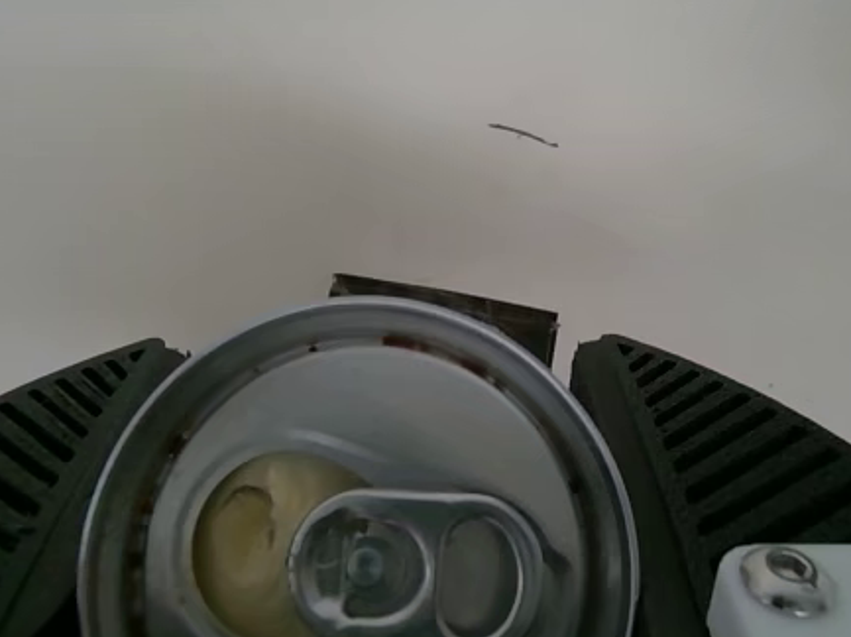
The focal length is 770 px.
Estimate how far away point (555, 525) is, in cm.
8.6
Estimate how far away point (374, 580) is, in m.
0.08
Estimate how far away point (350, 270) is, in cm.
23.5
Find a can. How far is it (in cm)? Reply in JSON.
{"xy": [360, 559], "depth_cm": 8.4}
